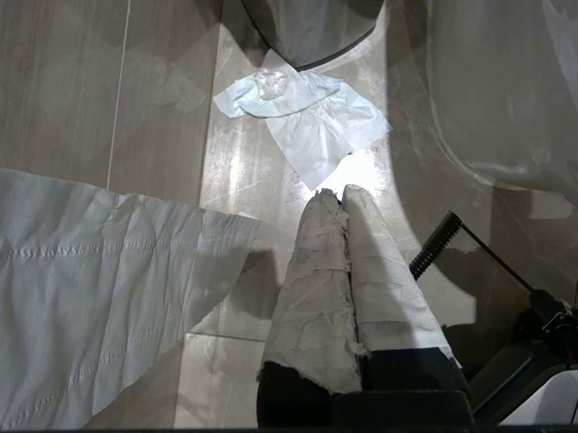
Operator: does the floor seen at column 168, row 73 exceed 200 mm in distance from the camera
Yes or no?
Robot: Yes.
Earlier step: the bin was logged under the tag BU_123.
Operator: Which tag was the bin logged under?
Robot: BU_123
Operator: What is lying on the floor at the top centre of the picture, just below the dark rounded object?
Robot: It is a crumpled piece of thin white paper or tissue.
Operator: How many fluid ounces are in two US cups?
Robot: Two US cups hold 16 US fluid ounces.
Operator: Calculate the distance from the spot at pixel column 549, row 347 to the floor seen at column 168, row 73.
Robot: 497 mm.
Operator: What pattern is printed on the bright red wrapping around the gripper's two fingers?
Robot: The wrapping is whitish, not red.
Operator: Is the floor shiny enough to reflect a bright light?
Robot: Yes, a bright light is reflected on the floor near the fingertips.
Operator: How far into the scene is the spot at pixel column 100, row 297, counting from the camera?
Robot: 158 mm.
